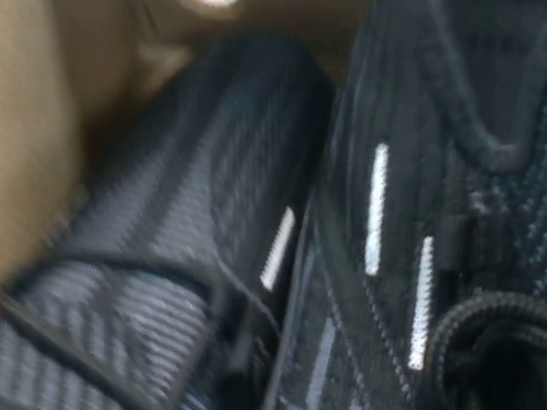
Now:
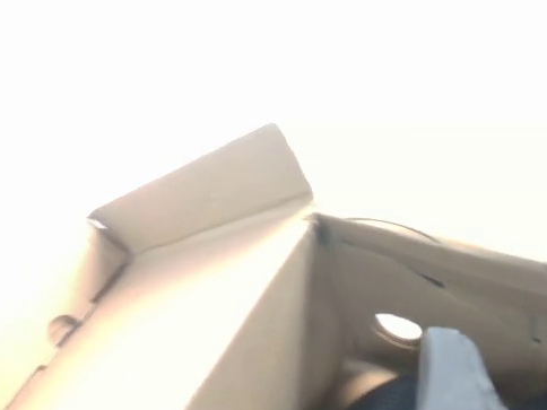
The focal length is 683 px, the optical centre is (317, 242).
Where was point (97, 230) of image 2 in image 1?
out of view
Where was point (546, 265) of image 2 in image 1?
out of view
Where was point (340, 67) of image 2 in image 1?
out of view
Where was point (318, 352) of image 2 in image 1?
[82, 17]
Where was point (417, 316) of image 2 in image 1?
out of view
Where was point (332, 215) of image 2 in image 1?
out of view
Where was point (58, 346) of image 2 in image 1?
out of view
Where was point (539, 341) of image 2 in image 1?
out of view
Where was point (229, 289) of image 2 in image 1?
out of view
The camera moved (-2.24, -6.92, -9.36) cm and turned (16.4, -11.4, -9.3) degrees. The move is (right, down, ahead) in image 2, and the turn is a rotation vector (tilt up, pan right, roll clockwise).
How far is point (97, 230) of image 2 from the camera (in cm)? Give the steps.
Match in image 1: out of view, so can't triangulate
Depth by eye ≈ 44.0 cm
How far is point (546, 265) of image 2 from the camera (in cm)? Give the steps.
Match in image 1: out of view, so can't triangulate
Depth by eye ≈ 25.9 cm
